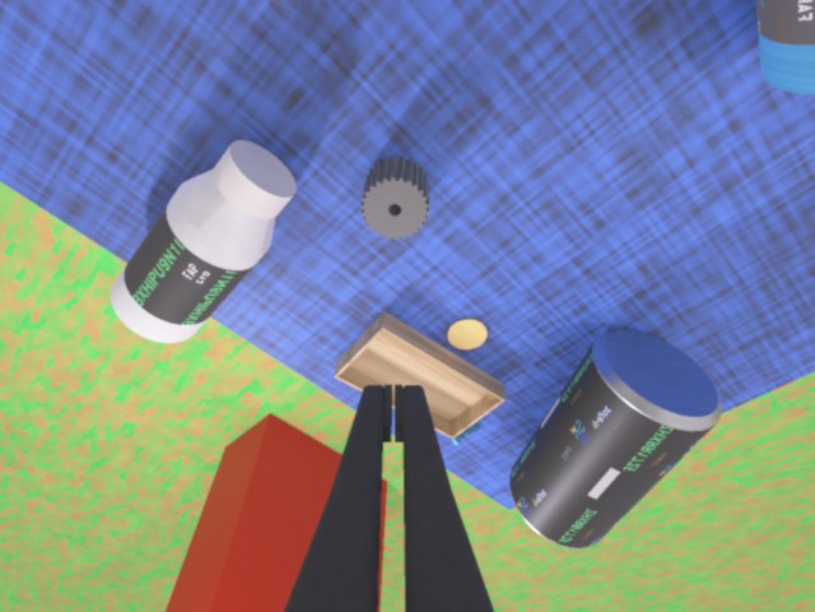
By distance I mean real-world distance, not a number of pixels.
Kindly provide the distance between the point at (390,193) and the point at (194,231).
3.1 inches

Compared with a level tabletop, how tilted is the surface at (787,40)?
78°

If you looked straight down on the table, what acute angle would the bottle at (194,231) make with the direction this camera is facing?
41°

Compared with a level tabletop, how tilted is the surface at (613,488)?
10°

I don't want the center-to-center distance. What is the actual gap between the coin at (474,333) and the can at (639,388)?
2.0 inches

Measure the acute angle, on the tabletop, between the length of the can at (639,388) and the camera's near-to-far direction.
13°

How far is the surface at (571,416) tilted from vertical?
12°

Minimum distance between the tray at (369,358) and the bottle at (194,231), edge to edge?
2.8 inches

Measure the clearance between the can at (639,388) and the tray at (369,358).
1.0 inches

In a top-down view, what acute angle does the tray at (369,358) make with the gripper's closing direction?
37°

